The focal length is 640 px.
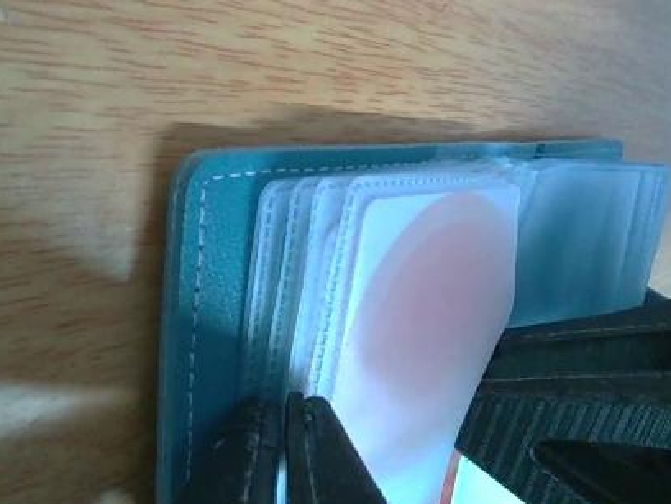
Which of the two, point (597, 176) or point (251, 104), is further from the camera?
point (597, 176)

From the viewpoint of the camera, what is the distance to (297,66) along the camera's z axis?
0.094 metres

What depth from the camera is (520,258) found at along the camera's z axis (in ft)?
0.497

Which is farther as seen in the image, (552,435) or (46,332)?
(552,435)

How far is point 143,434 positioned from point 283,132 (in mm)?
49

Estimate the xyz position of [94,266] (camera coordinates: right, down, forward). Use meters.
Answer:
(-0.030, 0.002, 0.078)

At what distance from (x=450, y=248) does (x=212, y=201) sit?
0.152ft

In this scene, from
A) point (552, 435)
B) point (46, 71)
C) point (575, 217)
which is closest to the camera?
point (46, 71)

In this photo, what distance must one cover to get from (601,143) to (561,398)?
3.47 inches

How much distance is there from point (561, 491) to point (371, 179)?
79mm

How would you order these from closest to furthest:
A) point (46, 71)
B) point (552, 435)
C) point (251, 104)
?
1. point (46, 71)
2. point (251, 104)
3. point (552, 435)

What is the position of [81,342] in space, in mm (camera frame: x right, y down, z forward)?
(-32, 11, 80)

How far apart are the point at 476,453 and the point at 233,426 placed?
71mm

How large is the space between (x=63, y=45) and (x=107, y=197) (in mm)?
19

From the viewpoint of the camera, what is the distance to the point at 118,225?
7.9 cm

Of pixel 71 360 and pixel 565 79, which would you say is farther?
pixel 565 79

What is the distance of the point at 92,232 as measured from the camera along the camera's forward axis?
0.250ft

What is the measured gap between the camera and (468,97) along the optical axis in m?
0.132

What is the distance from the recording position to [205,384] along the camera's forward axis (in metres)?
0.091

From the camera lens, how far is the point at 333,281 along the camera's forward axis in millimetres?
94

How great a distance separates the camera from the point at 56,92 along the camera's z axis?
2.66 inches

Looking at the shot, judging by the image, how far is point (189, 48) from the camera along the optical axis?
7.9cm

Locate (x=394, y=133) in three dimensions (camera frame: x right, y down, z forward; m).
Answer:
(0.011, -0.021, 0.116)
